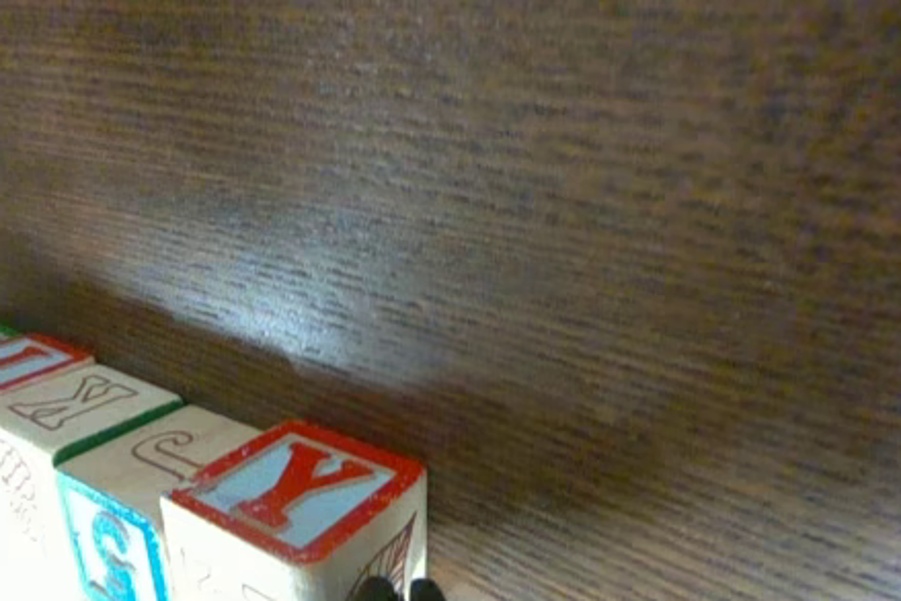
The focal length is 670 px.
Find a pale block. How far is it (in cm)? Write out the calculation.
Location: (54, 419)
Endpoints: (10, 509), (104, 365)
Size in pixels = sqrt((104 - 10)^2 + (509 - 365)^2) = 172 px
Actual size ≈ 3.5 cm
Depth = focal length * actual size / size in pixels = 670 * 3.5 / 172 = 13.6 cm
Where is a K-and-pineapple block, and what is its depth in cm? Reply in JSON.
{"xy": [118, 481], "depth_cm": 11.4}
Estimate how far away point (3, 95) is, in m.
0.142
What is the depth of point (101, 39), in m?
0.118
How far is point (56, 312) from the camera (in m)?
0.160
